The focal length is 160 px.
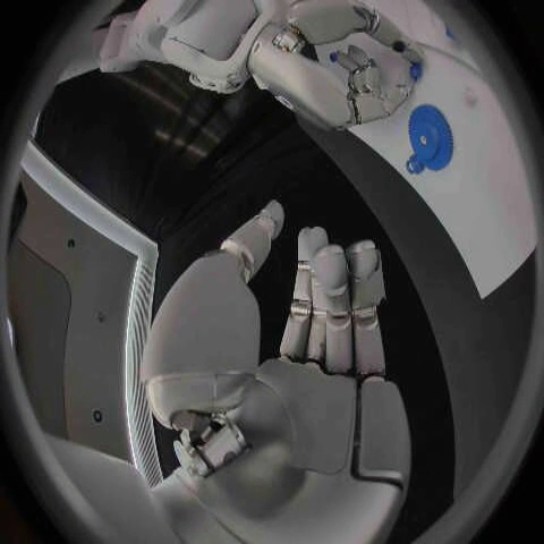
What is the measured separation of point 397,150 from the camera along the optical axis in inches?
6.28

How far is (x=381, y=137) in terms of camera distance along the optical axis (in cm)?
17.9
